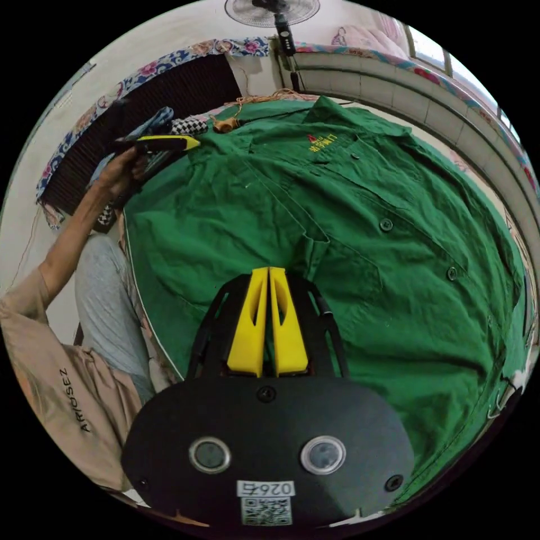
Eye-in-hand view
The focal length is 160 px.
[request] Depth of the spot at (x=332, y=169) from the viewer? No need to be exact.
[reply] About 9 inches.
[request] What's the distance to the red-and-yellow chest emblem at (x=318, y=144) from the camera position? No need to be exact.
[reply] It's about 10 inches away.
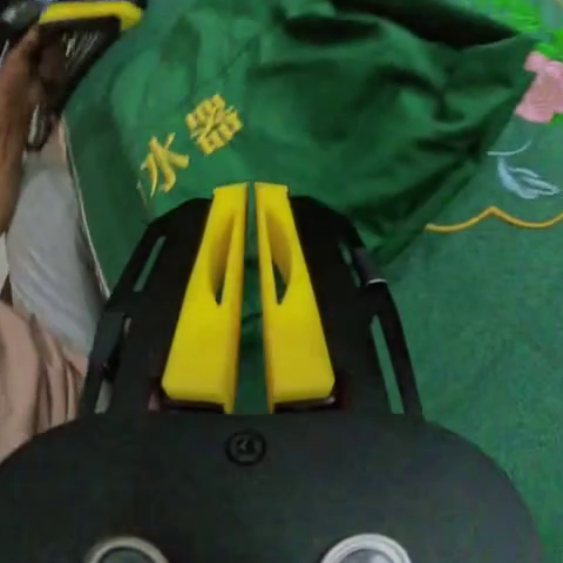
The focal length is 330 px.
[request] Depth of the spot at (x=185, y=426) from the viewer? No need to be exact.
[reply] About 2 inches.
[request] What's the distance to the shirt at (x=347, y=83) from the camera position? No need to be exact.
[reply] It's about 9 inches away.
